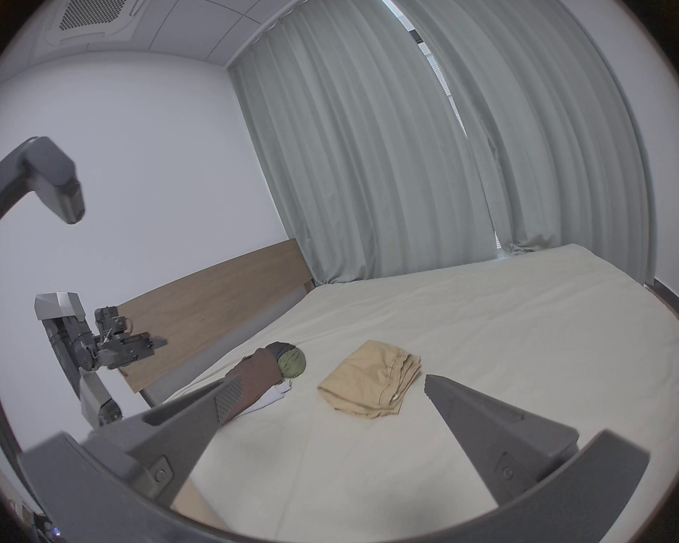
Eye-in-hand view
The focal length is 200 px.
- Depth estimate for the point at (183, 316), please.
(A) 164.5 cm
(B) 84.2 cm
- B
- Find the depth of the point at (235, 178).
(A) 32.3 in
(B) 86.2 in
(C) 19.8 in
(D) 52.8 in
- D
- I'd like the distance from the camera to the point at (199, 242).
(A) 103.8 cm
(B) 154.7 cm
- A
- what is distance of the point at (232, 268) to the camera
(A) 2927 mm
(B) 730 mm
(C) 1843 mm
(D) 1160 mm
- D
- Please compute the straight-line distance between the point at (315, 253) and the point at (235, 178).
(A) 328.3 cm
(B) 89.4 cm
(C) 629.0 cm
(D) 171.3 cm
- B
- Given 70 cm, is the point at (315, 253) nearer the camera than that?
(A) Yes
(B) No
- B
